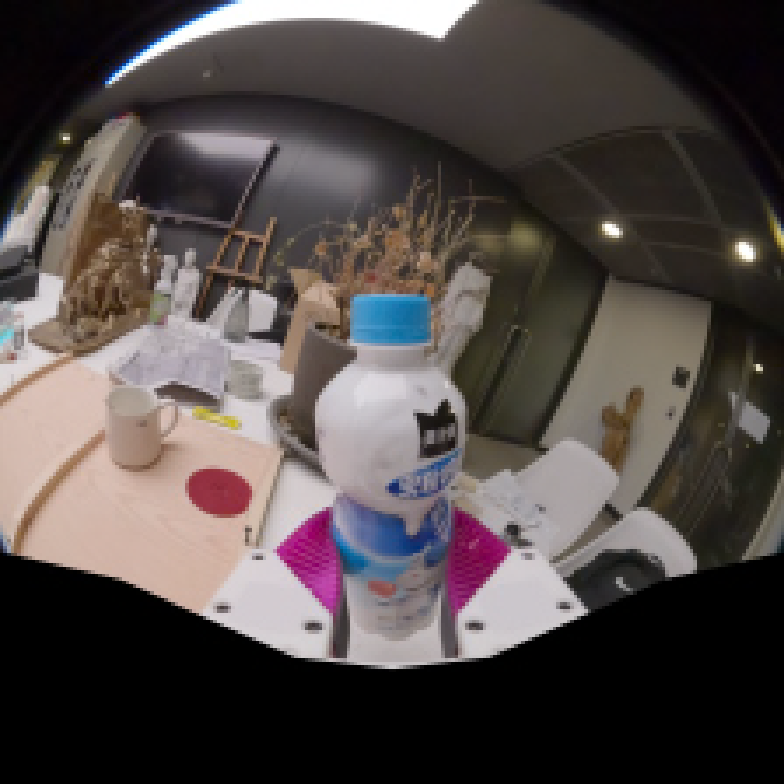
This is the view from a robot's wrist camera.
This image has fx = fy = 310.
If the robot picked up the red round coaster at (222, 495), it would carry it to the white plastic bottle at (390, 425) by moving it to the right in the frame.
Pushing the white plastic bottle to the red round coaster at (222, 495) moves it, in depth from the camera, farther
The white plastic bottle, as compared with the white mug, is found further to the right in the image.
the white mug is the destination; in depth from the camera, the white plastic bottle goes farther
